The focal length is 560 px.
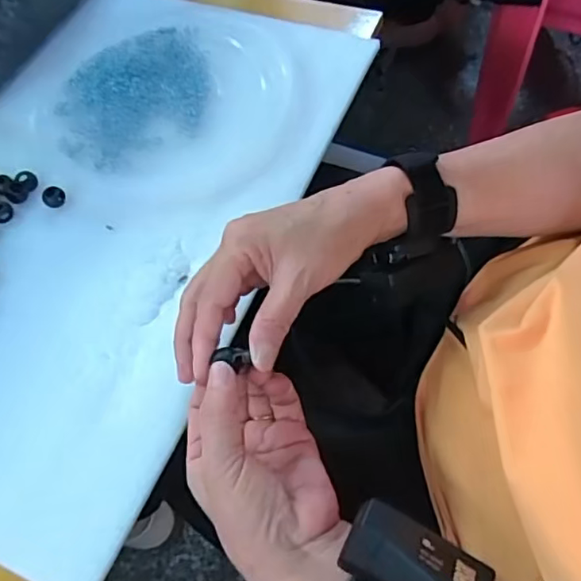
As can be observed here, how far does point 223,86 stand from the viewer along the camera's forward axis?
55.6cm

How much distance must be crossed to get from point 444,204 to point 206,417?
7.90 inches

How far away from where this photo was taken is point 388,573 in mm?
266

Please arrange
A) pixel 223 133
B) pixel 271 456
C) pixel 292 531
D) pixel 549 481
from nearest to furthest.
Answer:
pixel 549 481
pixel 292 531
pixel 271 456
pixel 223 133

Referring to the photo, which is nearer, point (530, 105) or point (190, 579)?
point (190, 579)

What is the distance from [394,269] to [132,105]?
320mm

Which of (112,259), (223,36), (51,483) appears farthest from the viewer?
(223,36)

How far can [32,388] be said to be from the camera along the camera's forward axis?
1.370ft

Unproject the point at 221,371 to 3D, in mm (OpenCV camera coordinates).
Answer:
(-39, 46, 323)

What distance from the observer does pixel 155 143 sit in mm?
523

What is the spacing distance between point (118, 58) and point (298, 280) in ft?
1.262

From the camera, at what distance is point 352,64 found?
55.9 cm

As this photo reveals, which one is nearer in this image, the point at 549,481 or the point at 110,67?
the point at 549,481

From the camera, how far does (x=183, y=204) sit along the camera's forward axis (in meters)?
0.488

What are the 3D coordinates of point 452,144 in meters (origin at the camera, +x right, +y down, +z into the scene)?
(0.334, -0.301, 1.126)

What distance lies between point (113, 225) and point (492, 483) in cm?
35.4

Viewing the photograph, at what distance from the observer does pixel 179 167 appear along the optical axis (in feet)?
1.676

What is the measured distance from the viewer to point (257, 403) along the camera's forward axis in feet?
1.200

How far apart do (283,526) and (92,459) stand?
0.533 feet

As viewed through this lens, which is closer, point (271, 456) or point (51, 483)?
point (271, 456)

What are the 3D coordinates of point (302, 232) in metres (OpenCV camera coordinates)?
(0.008, -0.035, 0.332)

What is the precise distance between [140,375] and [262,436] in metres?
0.116

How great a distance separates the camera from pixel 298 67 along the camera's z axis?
0.569 m
